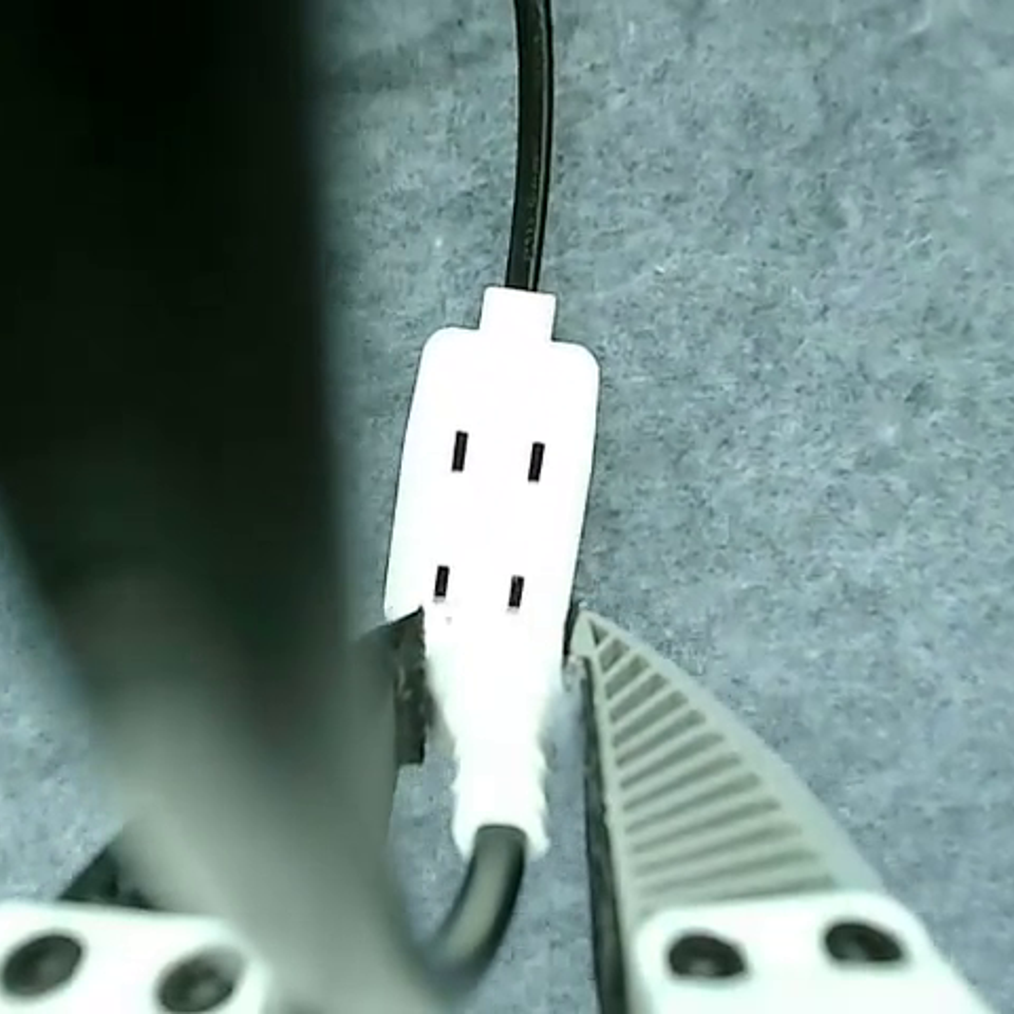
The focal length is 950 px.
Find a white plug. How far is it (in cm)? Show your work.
Location: (497, 463)
Opposite edges: (389, 559), (571, 581)
Apparent size = sqrt((571 - 389)^2 + (581 - 559)^2) = 183 px
True size ≈ 2.9 cm
Depth = focal length * true size / apparent size = 950 * 2.9 / 183 = 15.1 cm
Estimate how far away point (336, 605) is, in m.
0.173
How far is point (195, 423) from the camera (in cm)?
16.8
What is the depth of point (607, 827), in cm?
9.2
